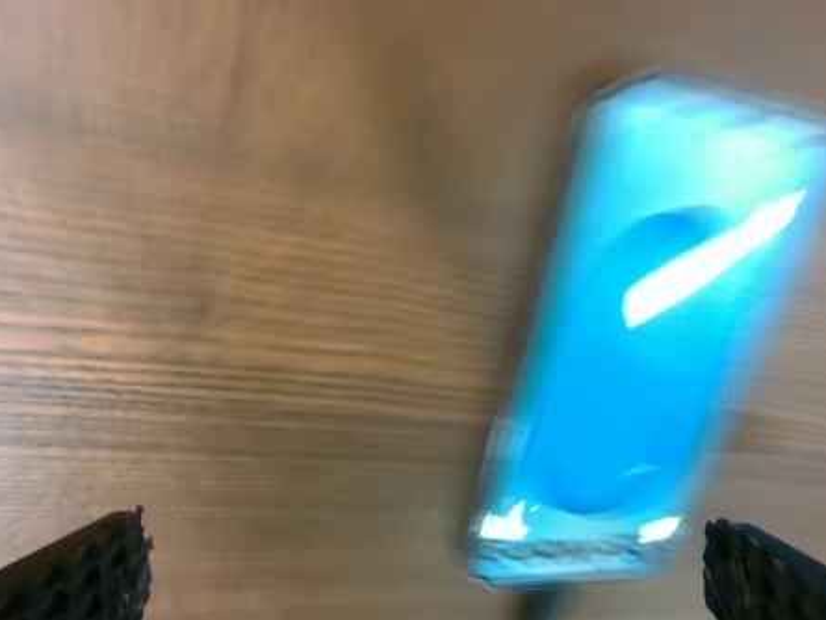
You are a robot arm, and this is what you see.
In the real world, how long is the phone? [cm] Digits only. 15.3
